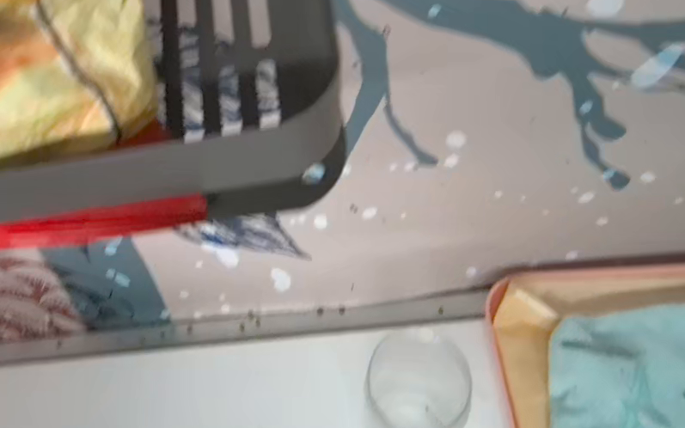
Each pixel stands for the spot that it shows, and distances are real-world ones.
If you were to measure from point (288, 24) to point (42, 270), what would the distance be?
37.7 cm

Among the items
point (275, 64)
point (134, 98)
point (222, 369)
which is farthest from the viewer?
point (222, 369)

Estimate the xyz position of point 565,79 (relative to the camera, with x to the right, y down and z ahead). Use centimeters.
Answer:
(13.0, -7.8, 39.9)

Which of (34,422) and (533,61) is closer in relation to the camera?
(533,61)

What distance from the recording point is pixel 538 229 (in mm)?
516

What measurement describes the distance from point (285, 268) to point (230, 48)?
0.322 m

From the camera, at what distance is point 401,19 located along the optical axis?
0.344 m

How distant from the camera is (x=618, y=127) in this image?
1.437ft

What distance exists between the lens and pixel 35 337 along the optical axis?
0.542m

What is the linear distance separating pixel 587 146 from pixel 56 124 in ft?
1.251

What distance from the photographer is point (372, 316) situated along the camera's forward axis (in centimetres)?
54.4

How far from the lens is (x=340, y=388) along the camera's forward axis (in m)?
0.496

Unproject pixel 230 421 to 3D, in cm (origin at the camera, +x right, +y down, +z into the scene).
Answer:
(-9.5, 16.1, 47.9)

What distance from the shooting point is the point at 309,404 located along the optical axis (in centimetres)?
48.7

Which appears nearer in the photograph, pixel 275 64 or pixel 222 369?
pixel 275 64

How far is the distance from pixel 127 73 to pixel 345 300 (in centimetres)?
40.3

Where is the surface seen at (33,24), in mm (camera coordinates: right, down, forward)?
(-88, -51, 149)

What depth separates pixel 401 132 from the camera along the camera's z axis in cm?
41.5

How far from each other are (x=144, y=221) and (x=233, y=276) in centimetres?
33.7

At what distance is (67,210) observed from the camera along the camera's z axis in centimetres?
16.2

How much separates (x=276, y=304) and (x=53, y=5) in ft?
1.380

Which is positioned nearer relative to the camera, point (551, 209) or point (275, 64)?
point (275, 64)

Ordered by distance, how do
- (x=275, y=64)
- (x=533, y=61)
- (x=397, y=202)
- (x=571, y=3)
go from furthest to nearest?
1. (x=397, y=202)
2. (x=533, y=61)
3. (x=571, y=3)
4. (x=275, y=64)
